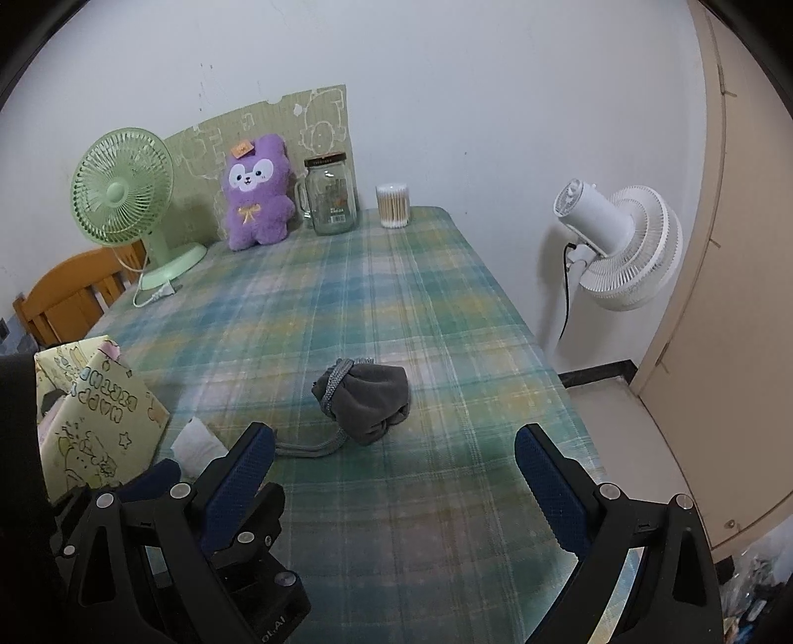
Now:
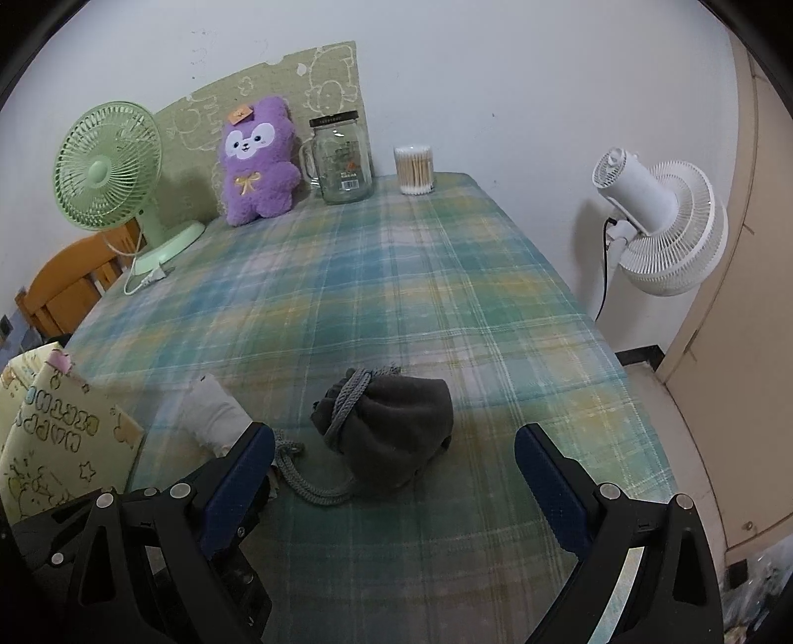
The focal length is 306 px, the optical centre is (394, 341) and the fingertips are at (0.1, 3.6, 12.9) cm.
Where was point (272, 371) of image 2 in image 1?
[278, 368]
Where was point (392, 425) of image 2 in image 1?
[367, 393]
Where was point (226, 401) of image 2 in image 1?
[241, 390]
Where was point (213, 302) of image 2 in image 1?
[223, 316]
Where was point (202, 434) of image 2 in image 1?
[221, 415]
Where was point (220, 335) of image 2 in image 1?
[233, 342]
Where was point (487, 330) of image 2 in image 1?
[441, 338]
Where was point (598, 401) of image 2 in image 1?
[525, 386]
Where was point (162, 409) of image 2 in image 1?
[184, 398]
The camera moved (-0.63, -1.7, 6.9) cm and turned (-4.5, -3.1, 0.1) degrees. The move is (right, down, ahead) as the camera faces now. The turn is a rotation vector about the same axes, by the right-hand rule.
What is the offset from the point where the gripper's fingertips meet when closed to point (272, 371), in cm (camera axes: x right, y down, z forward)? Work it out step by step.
Match in image 1: (278, 368)
Lens distortion: small
With the camera's turn undone = (278, 368) rotated by (4.5, 3.1, -0.1) degrees = (297, 344)
Parallax in y = 344 - 371 = -27 px
Pixels from centre = 344 - 341 = 3 px
Depth = (focal length * move down - pixels from centre * move ahead) / parallax = (306 * (-1.7) - 3 * 6.9) / (-27) = (-520.2 - 20.7) / (-27) = -540.9 / (-27) = 20.0 cm
Right of the camera: about -8.5 cm
Down from the camera: about 2.1 cm
Offset = (right, down, depth) - fingertips = (-8.5, 2.1, 20.0) - (0.1, 3.6, 12.9) = (-8.6, -1.5, 7.1) cm
Between the fingers? no
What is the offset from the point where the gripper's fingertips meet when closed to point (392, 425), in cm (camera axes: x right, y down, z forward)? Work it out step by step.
Match in image 1: (367, 393)
Lens distortion: small
With the camera's turn undone = (367, 393) rotated by (4.5, 3.1, -0.1) degrees = (384, 368)
Parallax in y = 368 - 425 = -57 px
Pixels from centre = 368 - 341 = 27 px
Depth = (focal length * move down - pixels from centre * move ahead) / parallax = (306 * (-1.7) - 27 * 6.9) / (-57) = (-520.2 - 186.3) / (-57) = -706.5 / (-57) = 12.4 cm
Right of the camera = (x - centre x) * depth / focal length = (392 - 394) * 12.4 / 306 = -0.1 cm
Down from the camera = (y - centre y) * depth / focal length = (425 - 341) * 12.4 / 306 = 3.4 cm
Offset = (right, down, depth) - fingertips = (-0.1, 3.4, 12.4) - (0.1, 3.6, 12.9) = (-0.2, -0.2, -0.5) cm
Between the fingers? yes
